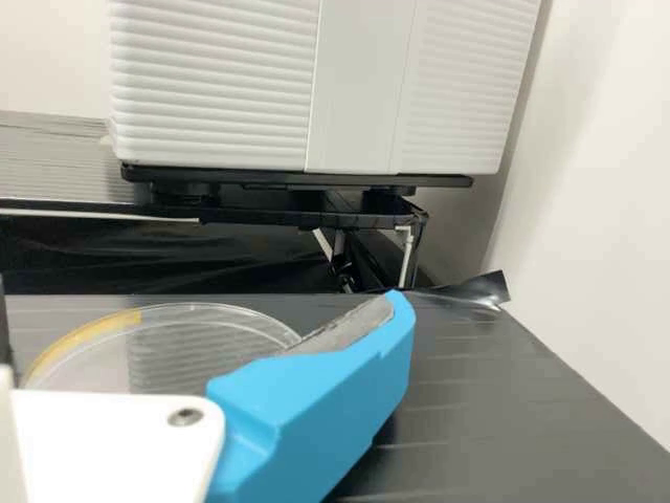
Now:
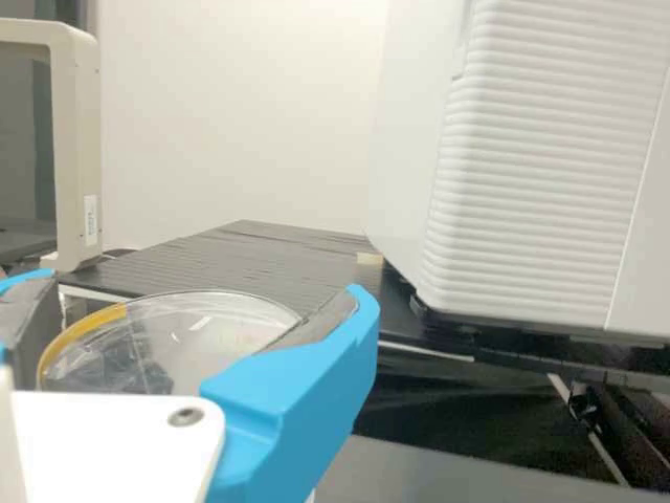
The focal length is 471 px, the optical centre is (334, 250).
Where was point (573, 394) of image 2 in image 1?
[334, 253]
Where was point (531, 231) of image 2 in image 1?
[217, 67]
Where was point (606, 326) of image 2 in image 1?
[306, 168]
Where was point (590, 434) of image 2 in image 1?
[345, 285]
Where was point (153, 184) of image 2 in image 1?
out of view
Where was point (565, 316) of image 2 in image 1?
[267, 161]
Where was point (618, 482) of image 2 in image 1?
hidden
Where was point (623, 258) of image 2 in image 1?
[312, 96]
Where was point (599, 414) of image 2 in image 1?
[352, 267]
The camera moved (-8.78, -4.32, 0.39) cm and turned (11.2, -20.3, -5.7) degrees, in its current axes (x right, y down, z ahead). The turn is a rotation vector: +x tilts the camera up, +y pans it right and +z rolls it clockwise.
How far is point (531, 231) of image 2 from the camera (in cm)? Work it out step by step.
In image 1: (217, 67)
Lens distortion: small
With the camera's turn undone = (217, 67) rotated by (-11.2, 20.3, 5.7) degrees = (401, 168)
Parallax in x = 401 − 531 = -130 px
Pixels from centre = 401 − 334 = 67 px
Depth = (focal length × move right − pixels from centre × move ahead) / parallax = (471 × (-8.78) − 67 × 0.39) / (-130) = (-4135.38 − 26.13) / (-130) = -4161.51 / (-130) = 32.0 cm
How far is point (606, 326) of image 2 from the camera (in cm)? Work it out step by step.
In image 1: (306, 168)
Lens distortion: small
With the camera's turn undone = (306, 168) rotated by (-11.2, 20.3, 5.7) degrees = (481, 266)
Parallax in x = 481 − 606 = -125 px
Pixels from centre = 481 − 334 = 147 px
Depth = (focal length × move right − pixels from centre × move ahead) / parallax = (471 × (-8.78) − 147 × 0.39) / (-125) = (-4135.38 − 57.33) / (-125) = -4192.71 / (-125) = 33.5 cm
